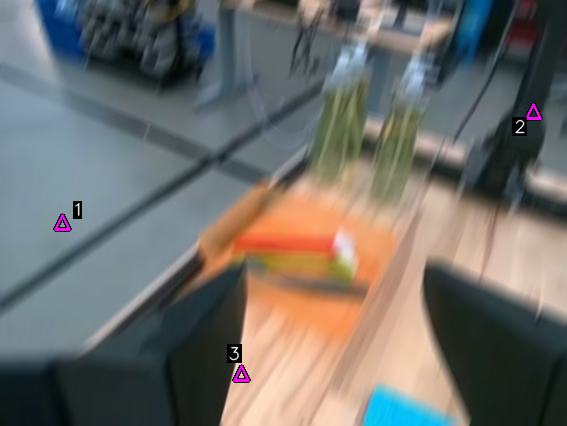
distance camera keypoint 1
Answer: 74 inches
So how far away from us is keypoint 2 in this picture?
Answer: 26 inches
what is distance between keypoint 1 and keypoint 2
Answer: 77 inches
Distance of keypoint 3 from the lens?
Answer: 19 inches
